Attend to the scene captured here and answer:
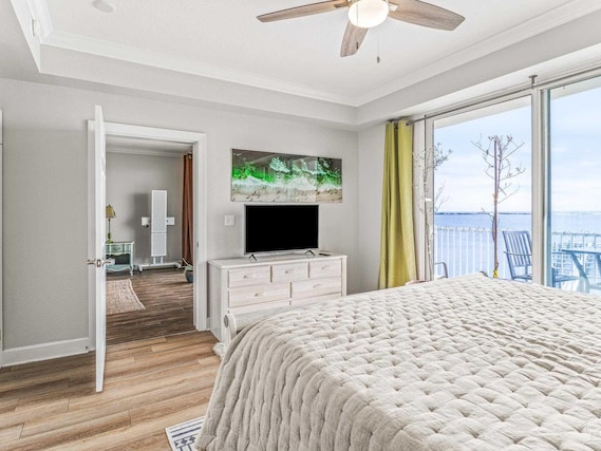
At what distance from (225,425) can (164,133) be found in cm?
296

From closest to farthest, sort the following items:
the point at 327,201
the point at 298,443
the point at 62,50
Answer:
1. the point at 298,443
2. the point at 62,50
3. the point at 327,201

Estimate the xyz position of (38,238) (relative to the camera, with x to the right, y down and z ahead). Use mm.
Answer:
(-2300, 112, 3088)

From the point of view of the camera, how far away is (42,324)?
3091 mm

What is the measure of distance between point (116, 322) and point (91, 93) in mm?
2454

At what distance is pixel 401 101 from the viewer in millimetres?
3907

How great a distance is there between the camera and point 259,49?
3106mm

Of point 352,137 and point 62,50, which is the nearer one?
point 62,50

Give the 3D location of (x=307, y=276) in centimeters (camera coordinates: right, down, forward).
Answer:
(8, 57, 395)

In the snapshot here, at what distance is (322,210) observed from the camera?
15.3 feet

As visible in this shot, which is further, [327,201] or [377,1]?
[327,201]

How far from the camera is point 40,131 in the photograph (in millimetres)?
3074

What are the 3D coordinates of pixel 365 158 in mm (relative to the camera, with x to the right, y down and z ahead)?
(905, -919, 4850)

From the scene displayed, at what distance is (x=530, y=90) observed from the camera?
3050 mm

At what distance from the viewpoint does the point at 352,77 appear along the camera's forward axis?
3779 mm

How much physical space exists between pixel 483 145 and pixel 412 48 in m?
1.25

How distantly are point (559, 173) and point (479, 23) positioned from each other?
55.7 inches

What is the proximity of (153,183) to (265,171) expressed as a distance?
4.43m

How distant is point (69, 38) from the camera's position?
2.86 metres

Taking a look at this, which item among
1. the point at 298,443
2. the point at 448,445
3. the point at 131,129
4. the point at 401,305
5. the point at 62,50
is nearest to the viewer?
the point at 448,445

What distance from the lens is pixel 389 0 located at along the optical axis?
1926 millimetres

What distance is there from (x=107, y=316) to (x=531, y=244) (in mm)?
4655
